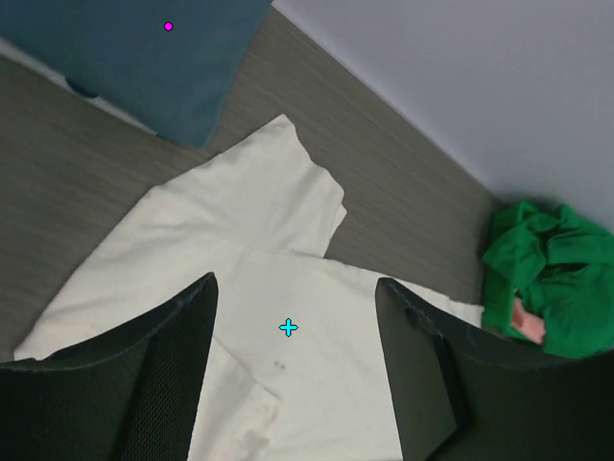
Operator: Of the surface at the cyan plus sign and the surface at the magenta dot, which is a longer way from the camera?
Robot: surface at the cyan plus sign
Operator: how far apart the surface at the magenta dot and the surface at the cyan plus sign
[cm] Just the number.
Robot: 35.2
